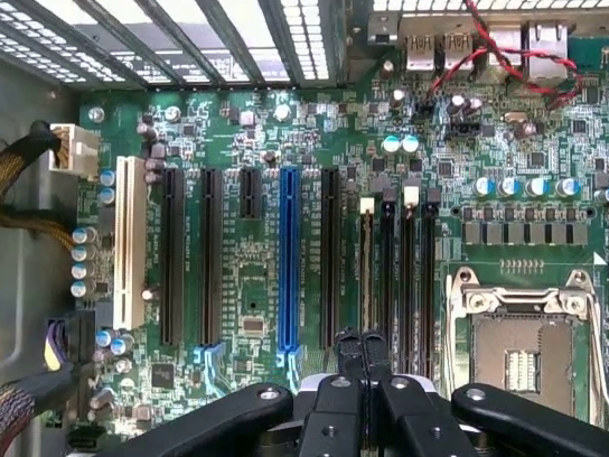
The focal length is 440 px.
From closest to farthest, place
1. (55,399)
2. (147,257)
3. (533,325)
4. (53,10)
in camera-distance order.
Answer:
(53,10) < (55,399) < (533,325) < (147,257)

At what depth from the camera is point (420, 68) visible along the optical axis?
0.673 feet

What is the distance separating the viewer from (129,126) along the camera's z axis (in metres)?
0.236

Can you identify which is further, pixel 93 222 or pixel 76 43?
pixel 93 222

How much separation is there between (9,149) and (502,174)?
0.712 ft

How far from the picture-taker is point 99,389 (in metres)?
0.235

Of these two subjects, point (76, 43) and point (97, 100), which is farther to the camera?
point (97, 100)

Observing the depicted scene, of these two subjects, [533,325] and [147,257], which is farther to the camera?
[147,257]

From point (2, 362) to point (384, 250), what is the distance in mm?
182

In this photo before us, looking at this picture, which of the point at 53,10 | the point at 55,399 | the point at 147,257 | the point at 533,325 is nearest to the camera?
the point at 53,10

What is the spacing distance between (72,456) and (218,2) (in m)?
0.229

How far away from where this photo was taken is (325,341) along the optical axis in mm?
215

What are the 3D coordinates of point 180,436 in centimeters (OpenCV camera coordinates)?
(-2.4, 4.0, 8.6)

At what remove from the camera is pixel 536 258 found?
213 millimetres

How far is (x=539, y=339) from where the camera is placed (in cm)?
21.1

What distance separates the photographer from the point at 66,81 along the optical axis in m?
0.226

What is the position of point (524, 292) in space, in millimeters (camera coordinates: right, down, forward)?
(109, 32, 212)

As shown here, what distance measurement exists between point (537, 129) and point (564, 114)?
16mm

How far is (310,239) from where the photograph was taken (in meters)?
0.226

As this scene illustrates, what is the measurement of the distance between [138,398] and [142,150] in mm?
130

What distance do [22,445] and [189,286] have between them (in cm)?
11.0

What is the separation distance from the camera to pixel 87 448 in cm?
23.1

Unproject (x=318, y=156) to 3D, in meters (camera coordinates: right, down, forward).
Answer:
(0.007, -0.037, 0.226)
